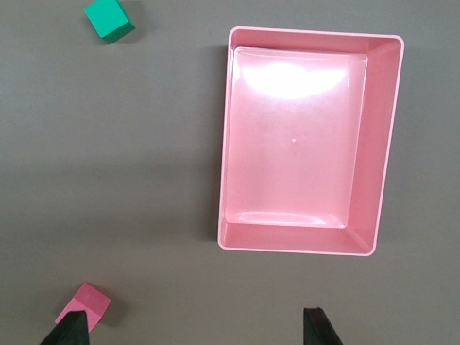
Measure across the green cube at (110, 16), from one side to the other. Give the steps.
Real size ≈ 5.1 cm
Edges: (94, 27), (123, 9)
Size in pixels = sqrt((123 - 94)^2 + (27 - 9)^2) = 34 px
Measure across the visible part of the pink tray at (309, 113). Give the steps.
Real size ≈ 25.4 cm
Edges: (224, 137), (388, 147)
Size in pixels = sqrt((388 - 224)^2 + (147 - 137)^2) = 164 px
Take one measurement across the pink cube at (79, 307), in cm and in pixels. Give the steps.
Real size ≈ 5.8 cm
Edges: (70, 300), (97, 322)
Size in pixels = sqrt((97 - 70)^2 + (322 - 300)^2) = 35 px
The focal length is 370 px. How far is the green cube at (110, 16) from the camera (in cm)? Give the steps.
Distance from the camera = focal length * real size / size in pixels = 370 * 5.1 / 34 = 55.5 cm
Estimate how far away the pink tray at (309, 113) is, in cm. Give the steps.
Distance from the camera = focal length * real size / size in pixels = 370 * 25.4 / 164 = 57.3 cm
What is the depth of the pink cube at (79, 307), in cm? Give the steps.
Distance from the camera = focal length * real size / size in pixels = 370 * 5.8 / 35 = 61.3 cm
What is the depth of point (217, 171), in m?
0.633
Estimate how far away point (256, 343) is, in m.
0.698
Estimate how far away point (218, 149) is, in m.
0.626
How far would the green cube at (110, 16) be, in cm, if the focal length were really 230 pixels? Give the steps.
Distance from the camera = focal length * real size / size in pixels = 230 * 5.1 / 34 = 34.5 cm
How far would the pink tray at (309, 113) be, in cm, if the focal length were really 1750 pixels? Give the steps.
Distance from the camera = focal length * real size / size in pixels = 1750 * 25.4 / 164 = 271.0 cm
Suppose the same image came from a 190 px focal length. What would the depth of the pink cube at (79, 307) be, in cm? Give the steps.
Distance from the camera = focal length * real size / size in pixels = 190 * 5.8 / 35 = 31.5 cm
